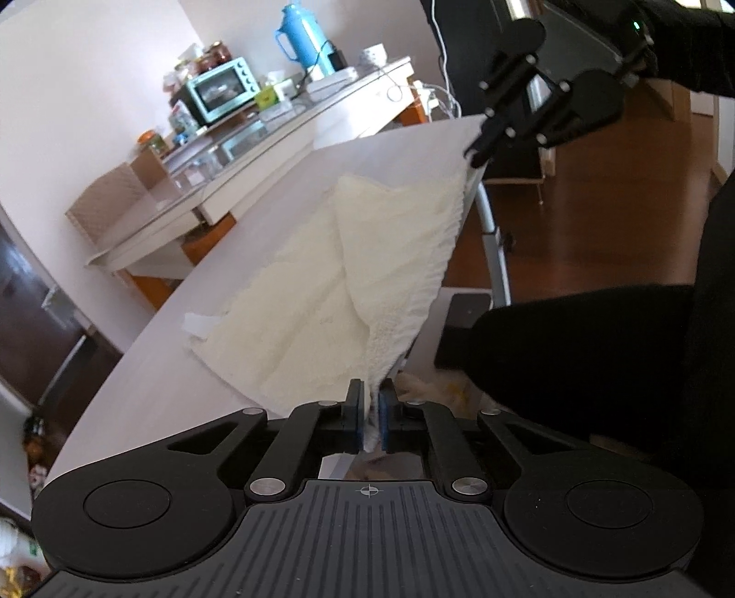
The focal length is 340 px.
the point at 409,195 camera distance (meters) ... 0.35
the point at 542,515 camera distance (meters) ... 0.05
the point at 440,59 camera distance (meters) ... 1.04
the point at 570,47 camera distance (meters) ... 0.18
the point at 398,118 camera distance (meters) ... 1.11
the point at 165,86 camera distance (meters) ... 1.51
